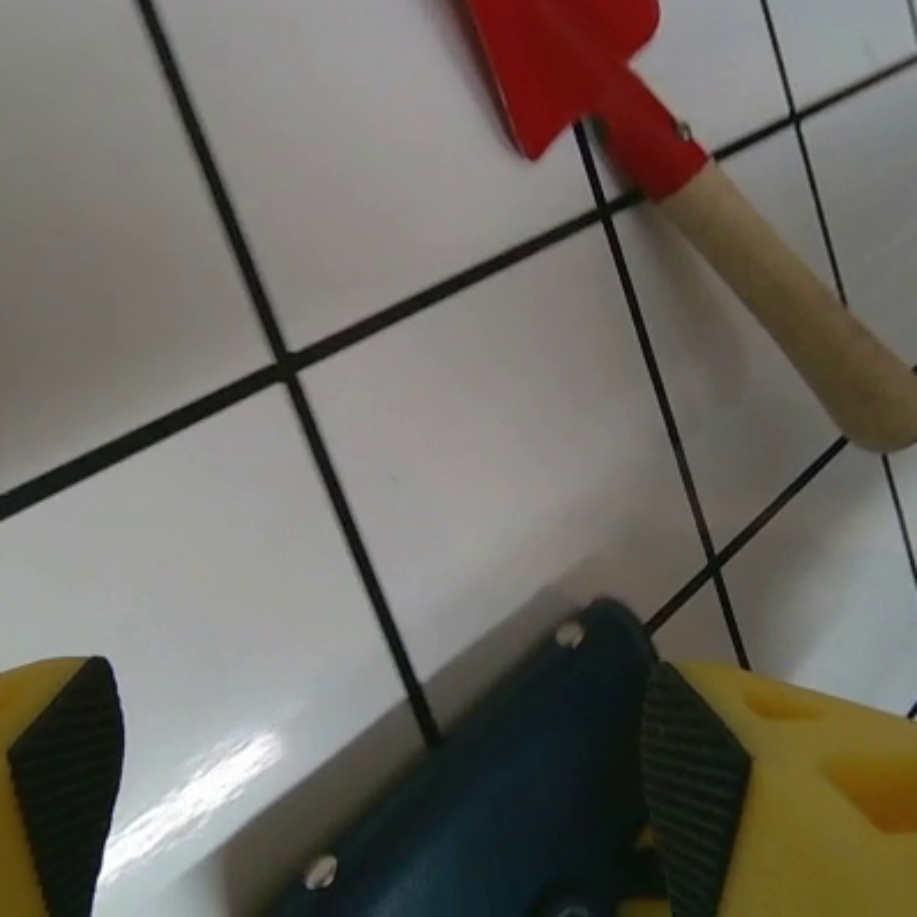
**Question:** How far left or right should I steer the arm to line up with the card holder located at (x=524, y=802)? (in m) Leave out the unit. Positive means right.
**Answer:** +0.029

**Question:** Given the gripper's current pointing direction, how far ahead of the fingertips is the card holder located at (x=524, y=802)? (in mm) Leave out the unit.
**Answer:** 54

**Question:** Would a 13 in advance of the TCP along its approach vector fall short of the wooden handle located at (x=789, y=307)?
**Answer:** no

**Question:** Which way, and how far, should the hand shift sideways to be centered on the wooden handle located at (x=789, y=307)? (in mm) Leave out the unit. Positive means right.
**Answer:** +101

